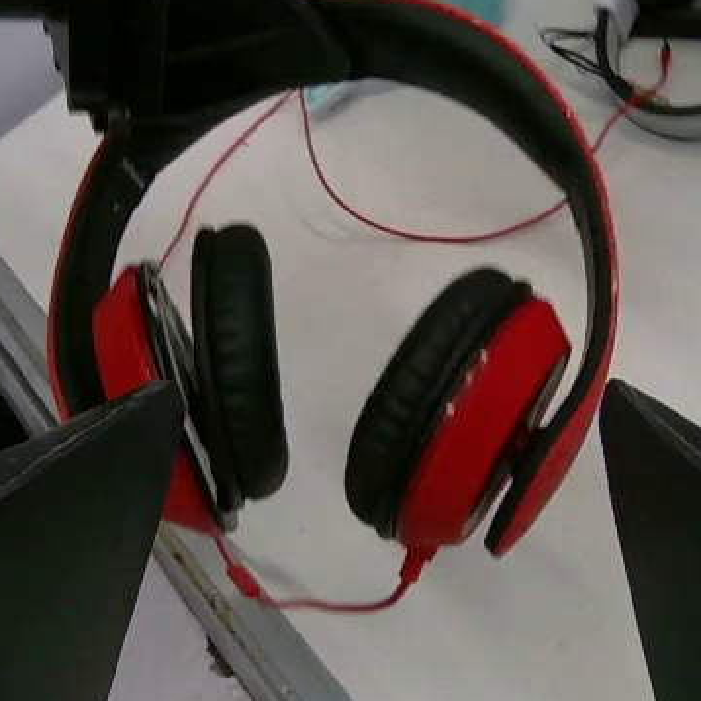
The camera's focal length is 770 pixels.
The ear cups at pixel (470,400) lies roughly 58 millimeters from the fingertips.
